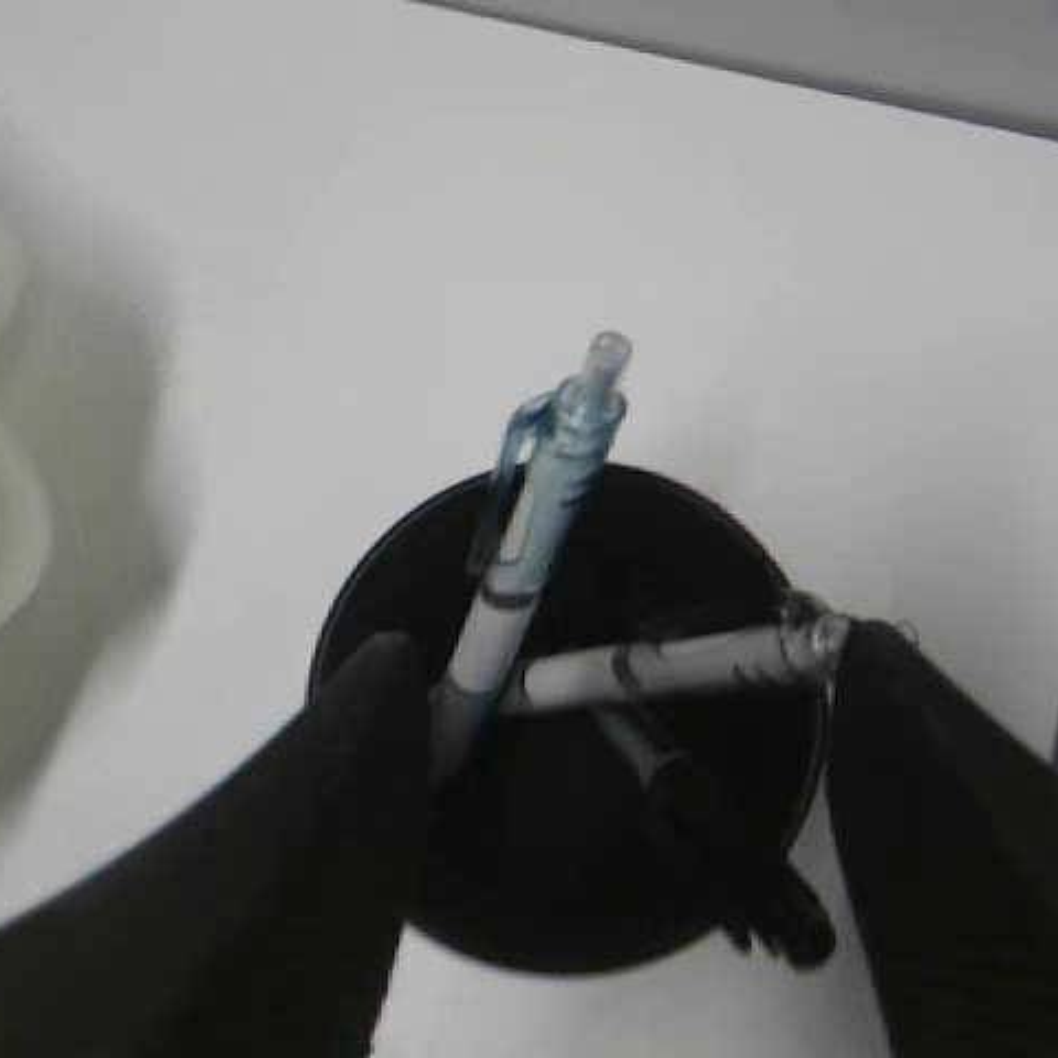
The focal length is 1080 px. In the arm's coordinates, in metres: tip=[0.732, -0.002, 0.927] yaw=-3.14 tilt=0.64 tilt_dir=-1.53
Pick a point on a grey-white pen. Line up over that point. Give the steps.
Grey-white pen: at (673, 664)
Spot straight below the gripper: (640, 716)
Error right in the image ~ 0.005 m
Error up in the image ~ 0.009 m
Image right, in the arm's axes = (cos(yaw), sin(yaw)) = (cos(-3.14), sin(-3.14)) = (-1.000, -0.002)
Image up, in the arm's axes = (-sin(yaw), cos(yaw)) = (0.002, -1.000)
Move = error right * image right + error up * image up = 0.005 * (-1.000, -0.002) + 0.009 * (0.002, -1.000) = (-0.005, -0.009) m
New position = tip + move = (0.732, -0.002) + (-0.005, -0.009) = (0.727, -0.011) m
Distance to move = sqrt((-0.005)**2 + (-0.009)**2) = 0.010 m
Lined up to begin with (within 0.02 m)? 0.010 < 0.02, so yes
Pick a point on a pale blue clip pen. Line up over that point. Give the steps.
Pale blue clip pen: at (530, 549)
Spot straight below the gripper: (640, 716)
Error right in the image ~ -0.018 m
Error up in the image ~ 0.027 m
Image right, in the arm's axes = (cos(yaw), sin(yaw)) = (cos(-3.14), sin(-3.14)) = (-1.000, -0.002)
Image up, in the arm's axes = (-sin(yaw), cos(yaw)) = (0.002, -1.000)
Move = error right * image right + error up * image up = -0.018 * (-1.000, -0.002) + 0.027 * (0.002, -1.000) = (0.018, -0.027) m
New position = tip + move = (0.732, -0.002) + (0.018, -0.027) = (0.750, -0.029) m
Distance to move = sqrt(0.018**2 + (-0.027)**2) = 0.032 m
Lined up to begin with (within 0.02 m)? 0.032 >= 0.02, so no
